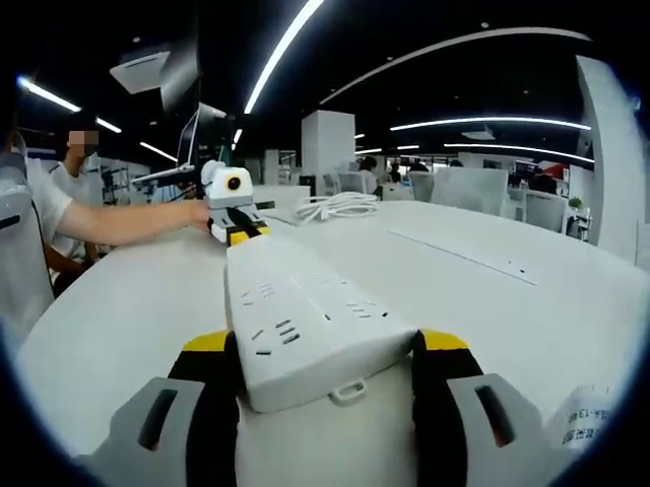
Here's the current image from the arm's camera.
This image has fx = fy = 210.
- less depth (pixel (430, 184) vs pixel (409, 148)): Pixel (430, 184)
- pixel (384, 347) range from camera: 9.4 cm
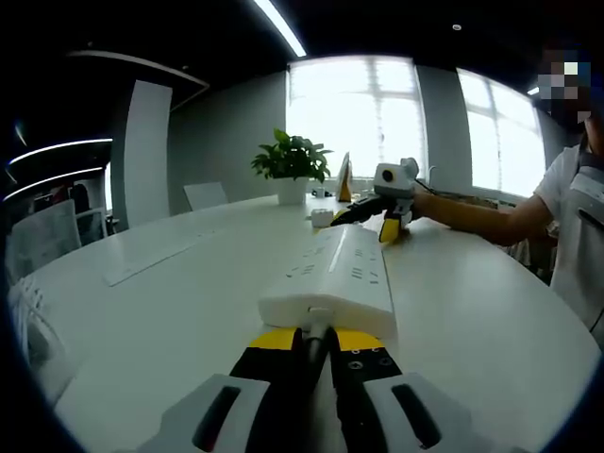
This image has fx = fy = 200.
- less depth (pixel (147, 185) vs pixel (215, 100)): Pixel (147, 185)
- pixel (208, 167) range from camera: 266.9 cm
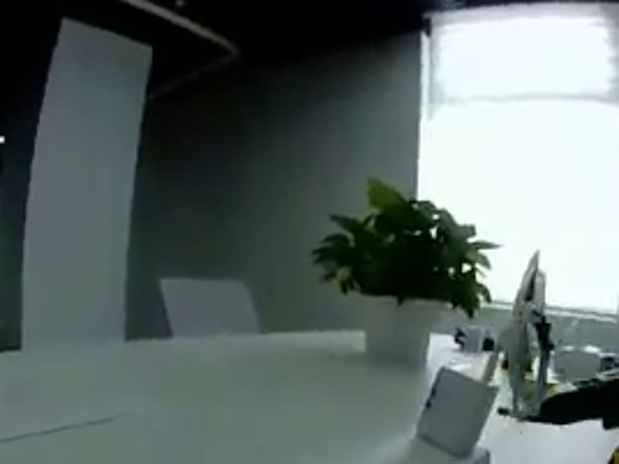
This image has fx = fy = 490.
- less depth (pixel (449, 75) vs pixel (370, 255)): Pixel (370, 255)
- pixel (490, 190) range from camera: 254.2 cm
